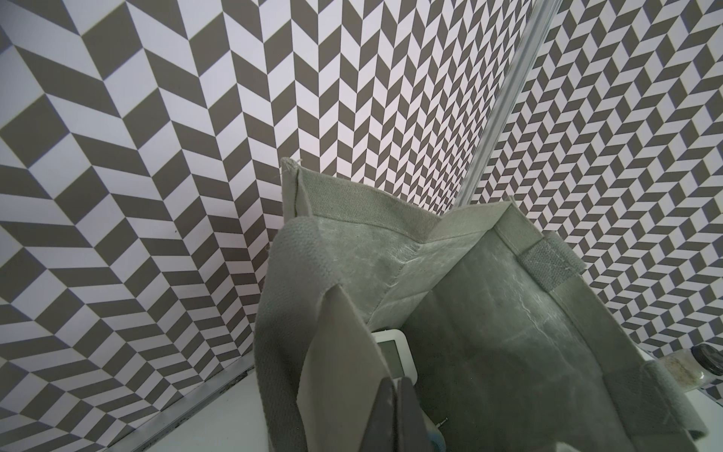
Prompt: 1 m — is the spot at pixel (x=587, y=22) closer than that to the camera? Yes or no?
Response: Yes

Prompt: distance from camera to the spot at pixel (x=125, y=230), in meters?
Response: Approximately 0.199 m

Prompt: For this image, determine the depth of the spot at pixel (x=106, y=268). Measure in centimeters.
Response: Approximately 20.3 cm

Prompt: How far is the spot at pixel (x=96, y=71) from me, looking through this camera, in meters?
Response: Approximately 0.147 m

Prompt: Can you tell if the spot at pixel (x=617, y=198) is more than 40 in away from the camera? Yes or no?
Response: No

